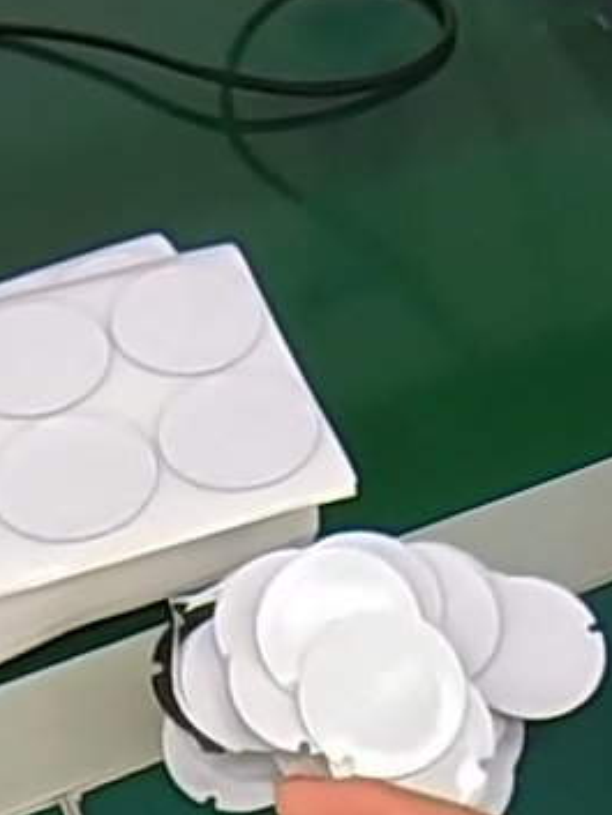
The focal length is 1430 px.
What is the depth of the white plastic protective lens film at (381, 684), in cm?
35.5
